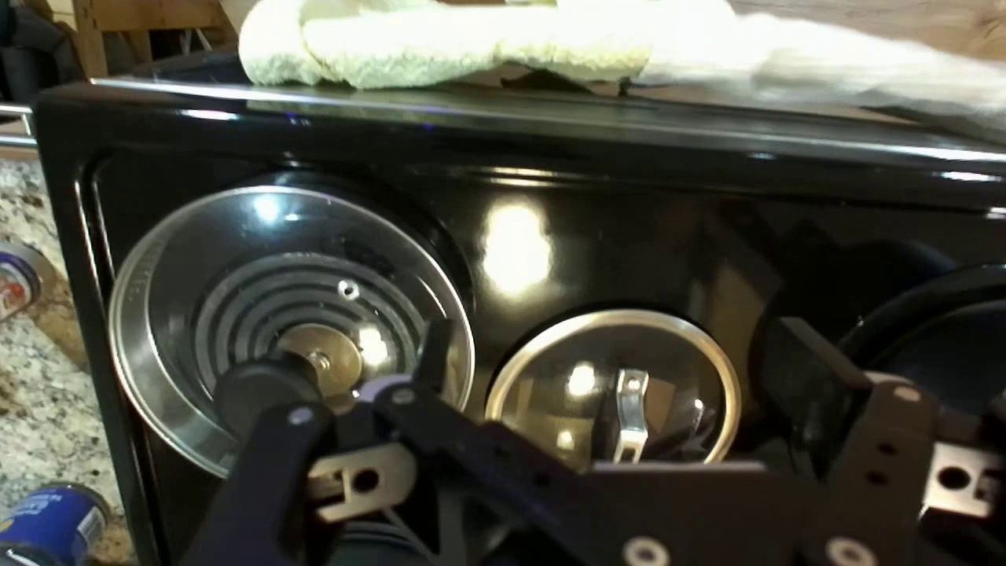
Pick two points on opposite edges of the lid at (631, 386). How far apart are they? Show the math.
Real size: about 16.6 cm
Endpoints: (490, 392), (737, 383)
Apparent size = sqrt((737 - 490)^2 + (392 - 383)^2) = 247 px
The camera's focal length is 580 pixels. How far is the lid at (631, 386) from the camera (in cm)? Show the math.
Depth = focal length * real size / apparent size = 580 * 16.6 / 247 = 39.0 cm
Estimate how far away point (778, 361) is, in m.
0.154
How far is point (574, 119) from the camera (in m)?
0.366
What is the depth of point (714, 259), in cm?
36.4
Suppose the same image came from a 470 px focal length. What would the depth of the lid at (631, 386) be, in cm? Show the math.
Depth = focal length * real size / apparent size = 470 * 16.6 / 247 = 31.6 cm
